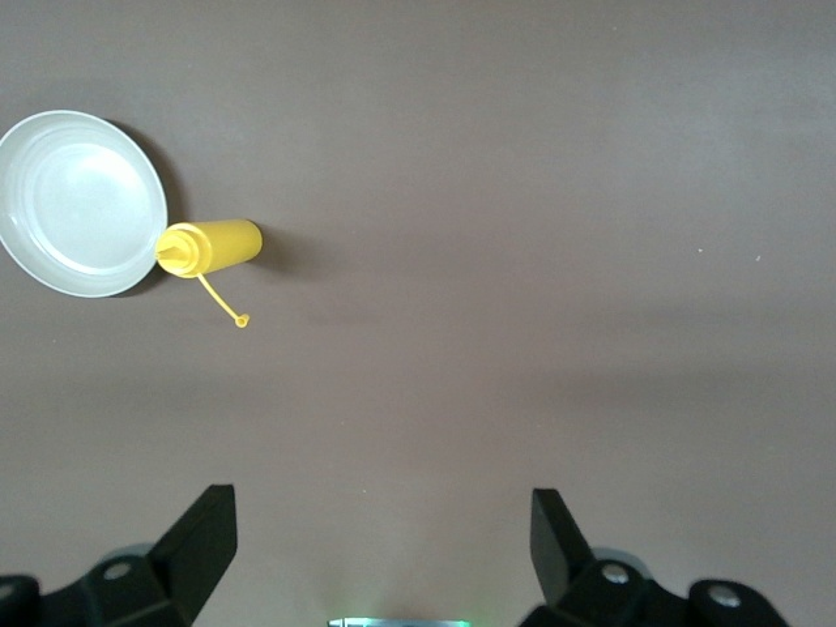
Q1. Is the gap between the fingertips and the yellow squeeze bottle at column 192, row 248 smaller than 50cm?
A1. yes

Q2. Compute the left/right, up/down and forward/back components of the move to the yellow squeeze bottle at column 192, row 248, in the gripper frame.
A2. 17.8cm left, 8.5cm up and 27.1cm forward

